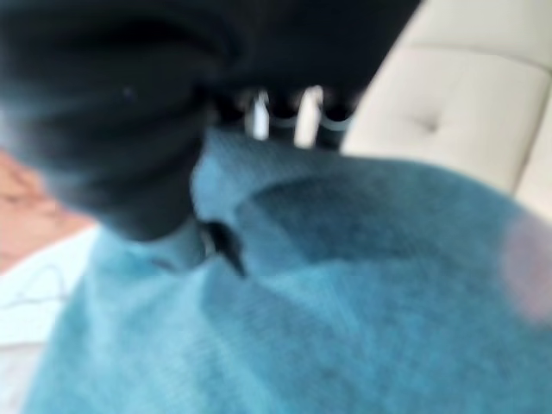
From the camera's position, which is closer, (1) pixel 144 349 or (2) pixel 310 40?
(2) pixel 310 40

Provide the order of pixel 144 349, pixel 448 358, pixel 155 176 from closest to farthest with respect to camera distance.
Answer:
pixel 155 176, pixel 448 358, pixel 144 349

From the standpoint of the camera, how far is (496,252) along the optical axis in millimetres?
104

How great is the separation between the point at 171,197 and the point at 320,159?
64 millimetres

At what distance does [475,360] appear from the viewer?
0.09 metres

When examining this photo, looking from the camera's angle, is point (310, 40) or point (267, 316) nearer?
point (310, 40)

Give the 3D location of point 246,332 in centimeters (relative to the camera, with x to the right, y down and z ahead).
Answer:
(-0.6, 4.3, 10.4)

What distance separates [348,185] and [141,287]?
10.3 cm

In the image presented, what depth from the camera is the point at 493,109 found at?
487 mm

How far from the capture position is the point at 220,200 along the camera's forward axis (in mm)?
107

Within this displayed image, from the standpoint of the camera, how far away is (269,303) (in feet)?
0.36

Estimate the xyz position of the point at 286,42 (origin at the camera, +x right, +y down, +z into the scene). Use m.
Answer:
(0.006, -0.043, 0.067)

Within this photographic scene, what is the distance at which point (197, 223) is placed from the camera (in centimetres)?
8.8

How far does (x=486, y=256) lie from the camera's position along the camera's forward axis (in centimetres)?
10.3

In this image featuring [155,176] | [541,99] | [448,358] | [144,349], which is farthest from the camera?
[541,99]

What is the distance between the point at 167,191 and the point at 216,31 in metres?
0.04

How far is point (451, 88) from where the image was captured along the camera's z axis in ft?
1.68

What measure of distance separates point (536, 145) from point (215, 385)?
644mm

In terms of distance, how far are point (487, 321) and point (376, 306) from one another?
37 mm

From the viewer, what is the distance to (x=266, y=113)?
0.12 m

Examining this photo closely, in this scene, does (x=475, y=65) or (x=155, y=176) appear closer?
(x=155, y=176)

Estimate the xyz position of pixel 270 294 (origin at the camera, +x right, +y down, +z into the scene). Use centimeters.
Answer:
(0.3, 3.0, 11.0)

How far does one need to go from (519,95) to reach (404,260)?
1.978 feet
